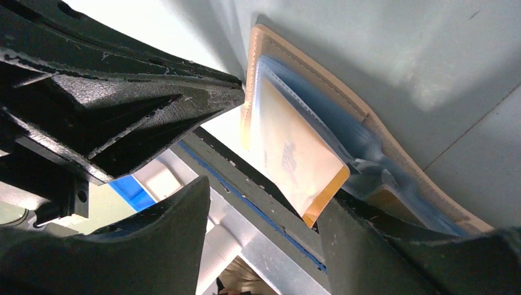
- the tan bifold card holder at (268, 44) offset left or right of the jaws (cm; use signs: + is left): -0.3
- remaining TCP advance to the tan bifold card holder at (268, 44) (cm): 2.1
